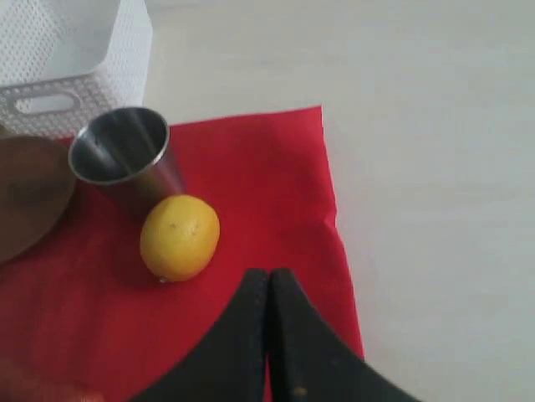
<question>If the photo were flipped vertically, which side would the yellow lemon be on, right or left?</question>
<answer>left</answer>
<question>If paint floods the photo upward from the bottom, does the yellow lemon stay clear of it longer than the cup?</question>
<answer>no</answer>
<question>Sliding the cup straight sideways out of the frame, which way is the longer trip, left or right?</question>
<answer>right</answer>
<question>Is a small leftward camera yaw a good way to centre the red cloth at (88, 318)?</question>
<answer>yes</answer>
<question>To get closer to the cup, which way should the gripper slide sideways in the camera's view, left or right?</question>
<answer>left</answer>
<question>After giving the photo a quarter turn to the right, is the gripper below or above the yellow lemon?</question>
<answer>below</answer>
